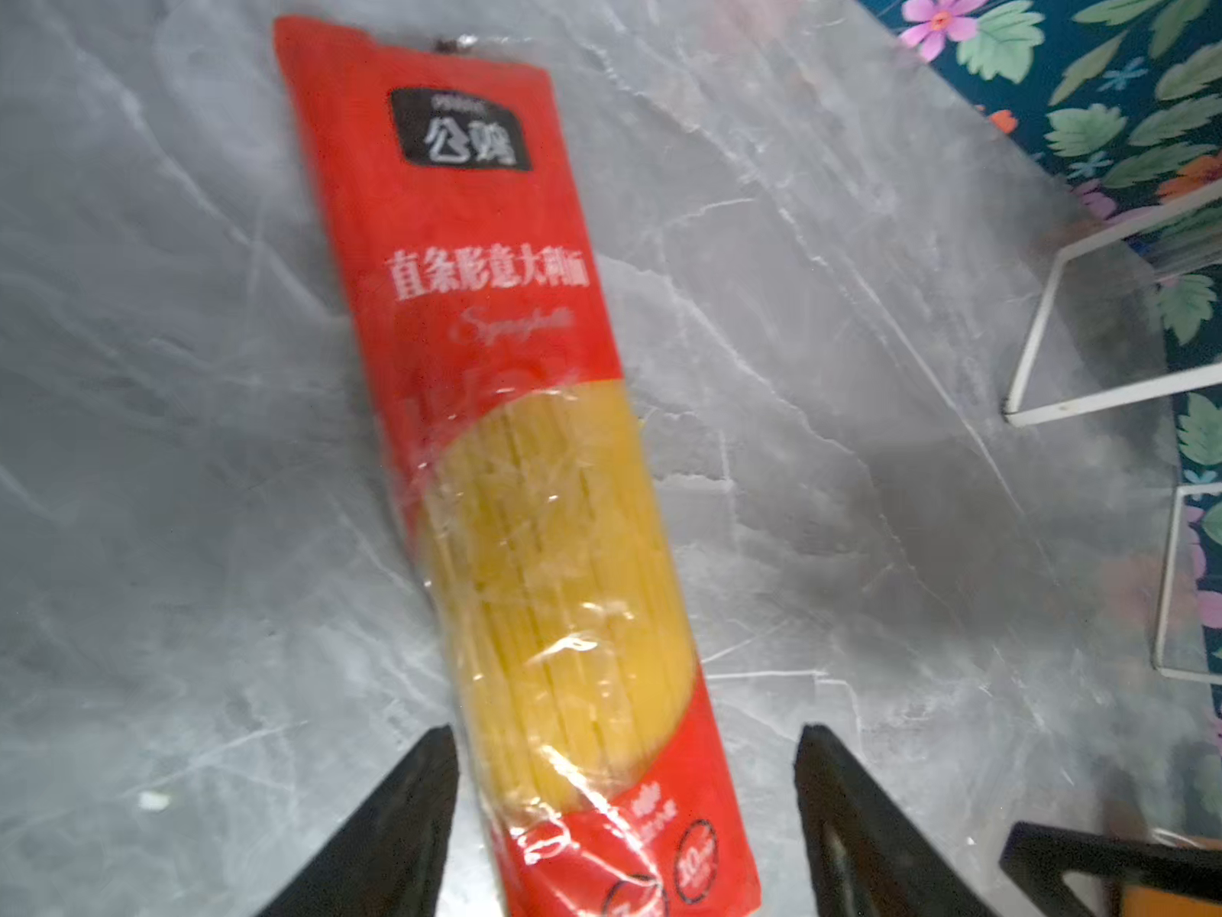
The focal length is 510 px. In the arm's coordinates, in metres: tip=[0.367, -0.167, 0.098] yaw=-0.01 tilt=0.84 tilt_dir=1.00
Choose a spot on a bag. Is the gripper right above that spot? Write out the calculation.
Bag: pixel (532, 508)
Spot straight below the gripper: (517, 699)
Gap right in the picture ≈ 0.000 m
Gap up in the picture ≈ 0.050 m
Picture right, in the arm's axes = (cos(yaw), sin(yaw)) = (cos(-0.01), sin(-0.01)) = (1.000, -0.010)
Picture up, in the arm's axes = (-sin(yaw), cos(yaw)) = (0.010, 1.000)
Move = gap right × picture right + gap up × picture up = 0.000 × (1.000, -0.010) + 0.050 × (0.010, 1.000) = (0.001, 0.050) m
Goal = tip + move = (0.367, -0.167) + (0.001, 0.050) = (0.368, -0.117) m
Distance to move = √(0.001² + 0.050²) = 0.050 m
Lined up (within 0.02 m)? 0.050 ≥ 0.02, so no
